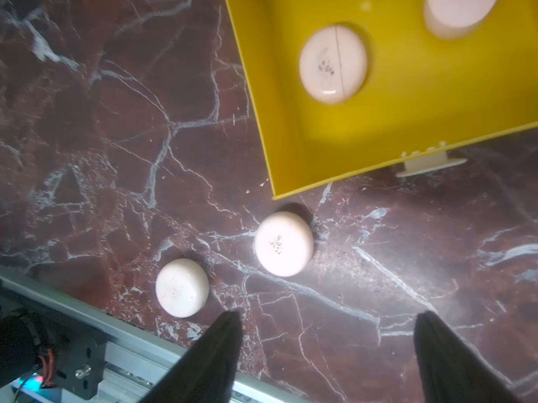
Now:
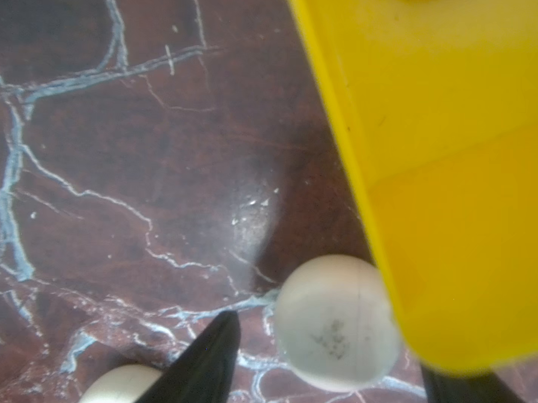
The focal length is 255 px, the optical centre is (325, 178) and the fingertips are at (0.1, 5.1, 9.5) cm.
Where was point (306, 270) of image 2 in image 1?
[271, 216]
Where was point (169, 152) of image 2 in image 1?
[226, 156]
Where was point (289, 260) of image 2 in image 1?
[266, 212]
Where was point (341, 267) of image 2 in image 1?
[284, 214]
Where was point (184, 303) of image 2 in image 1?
[218, 230]
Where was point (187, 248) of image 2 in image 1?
[225, 202]
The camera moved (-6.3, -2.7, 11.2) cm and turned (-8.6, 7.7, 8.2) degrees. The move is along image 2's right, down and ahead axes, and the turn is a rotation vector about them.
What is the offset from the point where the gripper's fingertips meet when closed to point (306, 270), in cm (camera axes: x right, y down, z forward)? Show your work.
In image 1: (271, 216)
Lens distortion: small
With the camera's turn undone = (271, 216) rotated by (8.6, -7.7, -8.2) degrees = (238, 188)
Parallax in y = 188 - 270 = -82 px
Pixels from centre = 188 - 178 = 10 px
Depth = (focal length * move down - pixels from centre * move ahead) / parallax = (255 * (-2.7) - 10 * 11.2) / (-82) = (-688.5 - 112) / (-82) = -800.5 / (-82) = 9.8 cm
Right of the camera ~ -0.7 cm
Down from the camera ~ 3.3 cm
From the fingertips = (right, down, depth) - fingertips = (-0.7, 3.3, 9.8) - (0.1, 5.1, 9.5) = (-0.8, -1.8, 0.3) cm
Is that point where the fingertips would close? maybe
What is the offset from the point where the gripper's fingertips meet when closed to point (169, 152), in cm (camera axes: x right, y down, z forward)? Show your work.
In image 1: (226, 156)
Lens distortion: small, but non-square pixels can throw off triangulation
Depth by eye ~ 10.0 cm
Right of the camera = (x - centre x) * depth / focal length = (169 - 325) * 10.0 / 255 = -6.1 cm
Down from the camera = (y - centre y) * depth / focal length = (152 - 178) * 10.0 / 255 = -1.0 cm
From the fingertips = (right, down, depth) - fingertips = (-6.1, -1.0, 10.0) - (0.1, 5.1, 9.5) = (-6.2, -6.1, 0.5) cm
Is that point where the fingertips would close? no
